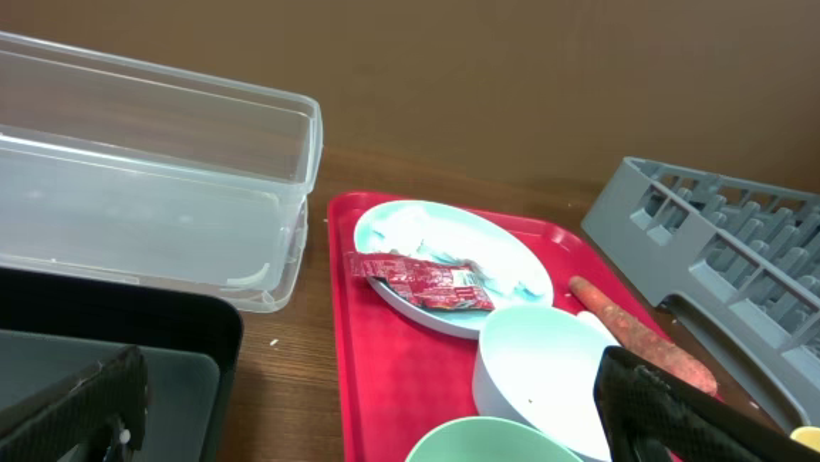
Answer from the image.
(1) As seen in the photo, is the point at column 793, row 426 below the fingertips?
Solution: yes
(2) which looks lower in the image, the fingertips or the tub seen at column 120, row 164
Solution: the fingertips
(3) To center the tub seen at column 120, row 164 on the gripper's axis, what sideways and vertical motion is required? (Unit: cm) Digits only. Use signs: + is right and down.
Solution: -14.7, 2.1
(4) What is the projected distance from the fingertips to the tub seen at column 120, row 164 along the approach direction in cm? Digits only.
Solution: 17.7
